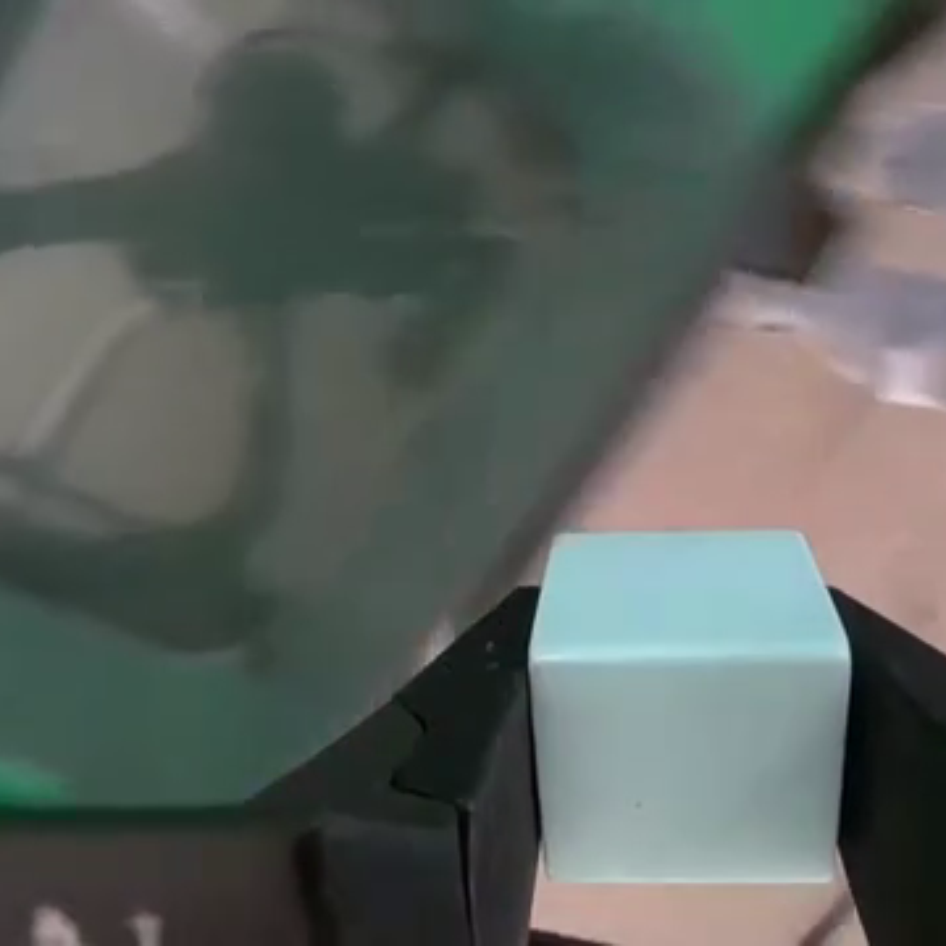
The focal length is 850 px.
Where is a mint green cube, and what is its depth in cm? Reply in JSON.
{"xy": [689, 697], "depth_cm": 8.3}
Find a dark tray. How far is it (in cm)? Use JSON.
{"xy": [190, 395], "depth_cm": 22.2}
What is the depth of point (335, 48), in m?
0.201
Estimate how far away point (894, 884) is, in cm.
7.4
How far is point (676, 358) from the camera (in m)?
0.269
